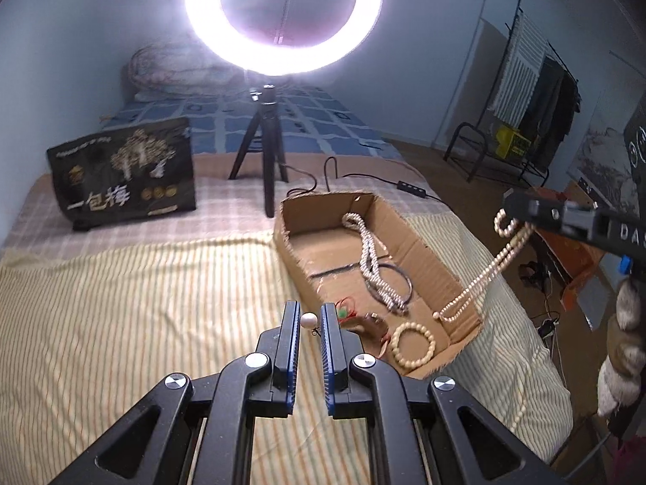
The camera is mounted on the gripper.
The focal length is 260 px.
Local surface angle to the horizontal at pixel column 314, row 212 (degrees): 80 deg
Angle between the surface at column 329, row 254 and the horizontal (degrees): 2 deg
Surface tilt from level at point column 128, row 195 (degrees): 77 deg
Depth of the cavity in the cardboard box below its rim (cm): 5.7 cm
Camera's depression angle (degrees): 42 deg
